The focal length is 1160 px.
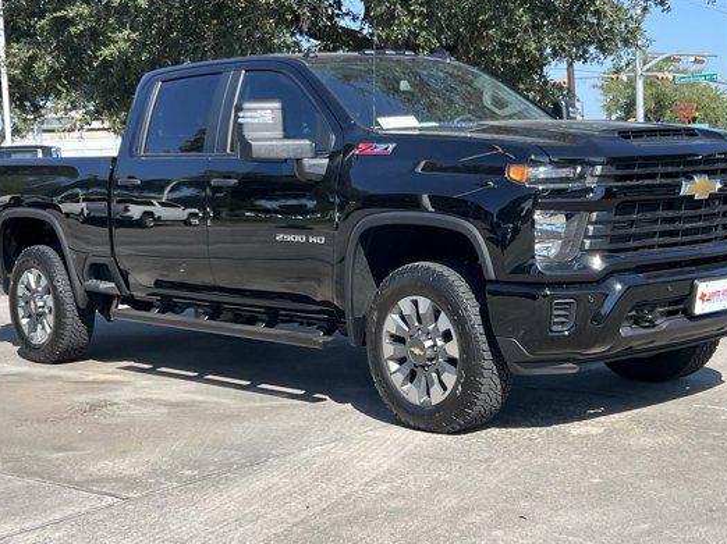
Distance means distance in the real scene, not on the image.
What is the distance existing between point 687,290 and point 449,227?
1207 mm

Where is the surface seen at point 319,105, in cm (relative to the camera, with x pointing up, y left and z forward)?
(93, 24, 640)

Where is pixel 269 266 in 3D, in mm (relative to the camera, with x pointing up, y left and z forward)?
(32, 533, 6572)

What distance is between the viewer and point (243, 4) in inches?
636

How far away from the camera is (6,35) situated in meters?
30.3

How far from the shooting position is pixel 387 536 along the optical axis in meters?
4.35

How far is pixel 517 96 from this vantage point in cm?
744

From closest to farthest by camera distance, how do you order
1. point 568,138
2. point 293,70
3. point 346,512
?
point 346,512 → point 568,138 → point 293,70

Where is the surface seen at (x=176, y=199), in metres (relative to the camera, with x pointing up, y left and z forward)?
(0.44, 1.15, 7.10)

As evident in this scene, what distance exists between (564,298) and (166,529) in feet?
6.72

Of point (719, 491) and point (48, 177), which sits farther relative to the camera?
point (48, 177)

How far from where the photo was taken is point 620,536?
13.9ft

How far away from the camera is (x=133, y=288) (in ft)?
25.3

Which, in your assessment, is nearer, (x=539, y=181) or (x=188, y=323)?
(x=539, y=181)

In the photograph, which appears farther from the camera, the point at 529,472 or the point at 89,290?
the point at 89,290

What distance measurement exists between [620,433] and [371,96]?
7.57 ft

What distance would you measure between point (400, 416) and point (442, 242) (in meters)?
0.92

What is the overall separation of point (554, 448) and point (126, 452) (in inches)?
82.5

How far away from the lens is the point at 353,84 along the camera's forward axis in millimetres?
6582

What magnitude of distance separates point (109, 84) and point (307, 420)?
1630 cm

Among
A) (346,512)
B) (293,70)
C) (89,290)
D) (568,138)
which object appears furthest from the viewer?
(89,290)

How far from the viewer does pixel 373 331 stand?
5.99 metres

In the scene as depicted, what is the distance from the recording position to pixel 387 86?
665cm
